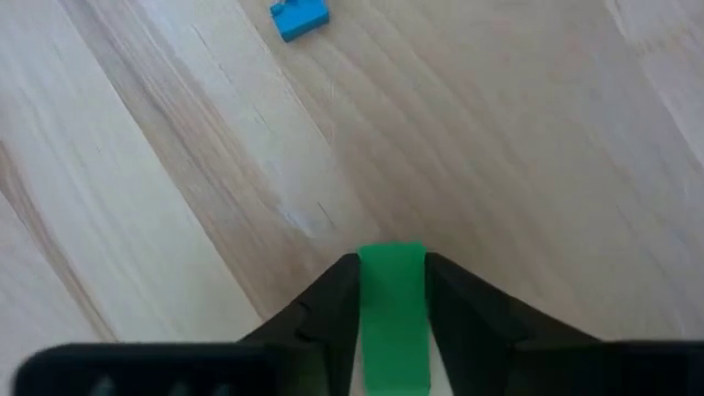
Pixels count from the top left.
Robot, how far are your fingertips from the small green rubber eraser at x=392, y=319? 0.8 inches.
